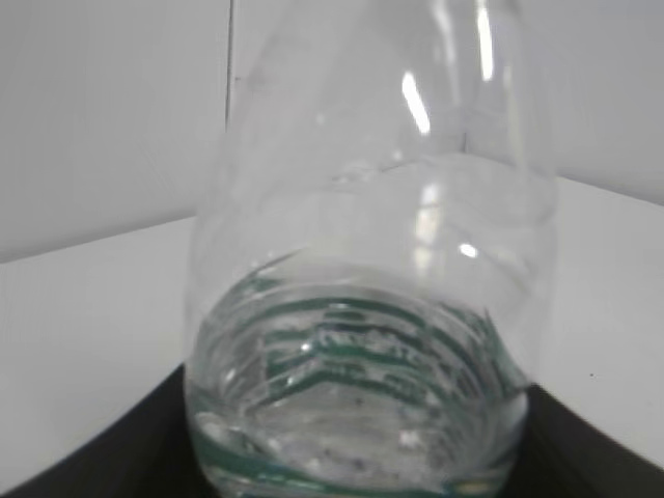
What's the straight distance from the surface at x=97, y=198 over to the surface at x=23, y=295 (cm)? Close to 7.8 centimetres.
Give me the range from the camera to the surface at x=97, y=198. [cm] It's 31.0 centimetres away.
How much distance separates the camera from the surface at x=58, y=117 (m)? Estimated at 0.276 metres.
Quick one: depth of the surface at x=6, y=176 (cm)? That's 26.9 centimetres.
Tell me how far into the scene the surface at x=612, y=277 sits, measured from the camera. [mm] Looks like 359 millimetres.
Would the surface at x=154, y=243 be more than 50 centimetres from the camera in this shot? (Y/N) N
